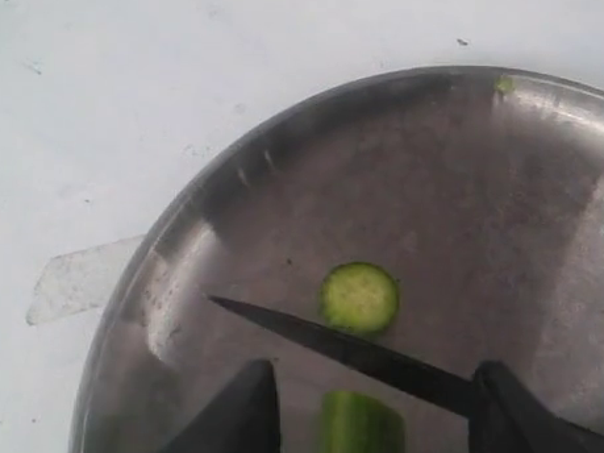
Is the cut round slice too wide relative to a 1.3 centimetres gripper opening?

Yes.

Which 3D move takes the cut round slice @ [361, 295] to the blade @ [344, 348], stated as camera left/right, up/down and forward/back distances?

0.6 centimetres left; 1.7 centimetres down; 0.7 centimetres forward.

